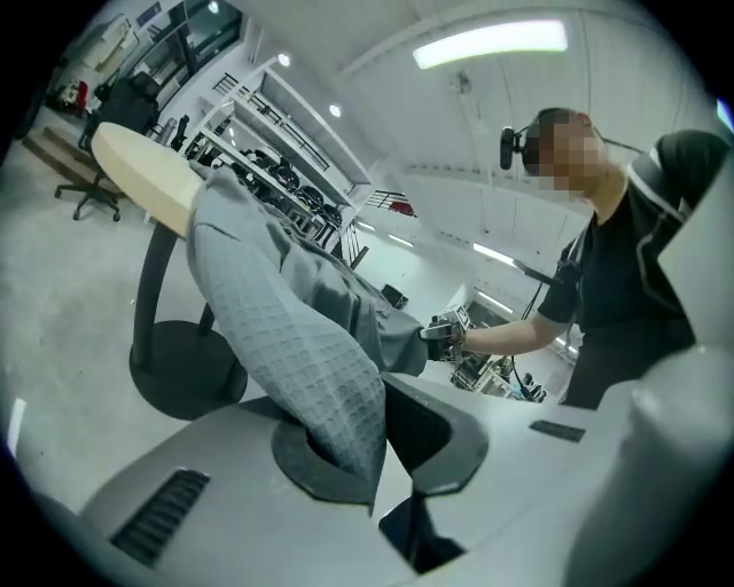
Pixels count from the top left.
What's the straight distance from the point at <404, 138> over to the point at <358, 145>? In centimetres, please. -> 70.4 centimetres.
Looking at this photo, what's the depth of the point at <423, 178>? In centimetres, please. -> 217.4 centimetres.
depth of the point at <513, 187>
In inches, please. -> 58.6 inches.
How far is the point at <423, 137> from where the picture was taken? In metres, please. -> 1.593 metres.
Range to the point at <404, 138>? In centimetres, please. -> 173.9 centimetres.
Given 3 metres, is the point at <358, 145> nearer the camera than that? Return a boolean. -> True
